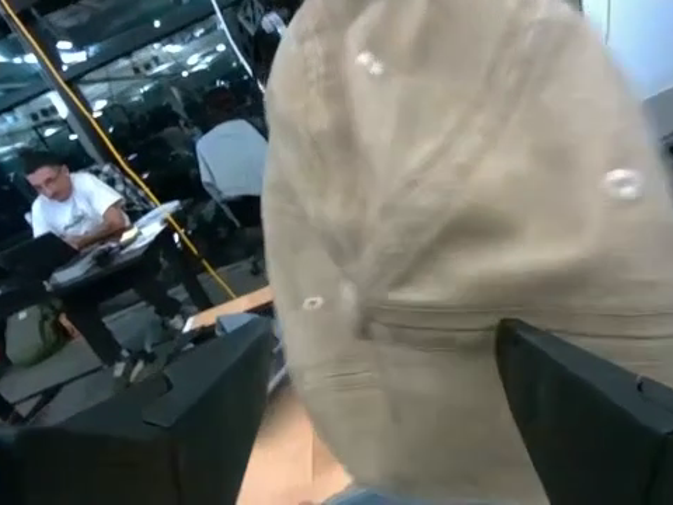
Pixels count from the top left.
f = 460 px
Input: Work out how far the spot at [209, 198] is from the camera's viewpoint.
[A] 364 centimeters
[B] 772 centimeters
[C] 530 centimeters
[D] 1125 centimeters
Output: A
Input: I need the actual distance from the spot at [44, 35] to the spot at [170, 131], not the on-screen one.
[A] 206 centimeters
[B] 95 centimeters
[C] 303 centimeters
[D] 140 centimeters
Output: B
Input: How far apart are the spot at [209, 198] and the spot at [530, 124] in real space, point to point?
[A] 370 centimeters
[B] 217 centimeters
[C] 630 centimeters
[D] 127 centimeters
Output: A
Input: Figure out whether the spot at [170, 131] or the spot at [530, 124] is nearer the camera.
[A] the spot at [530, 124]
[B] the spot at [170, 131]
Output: A
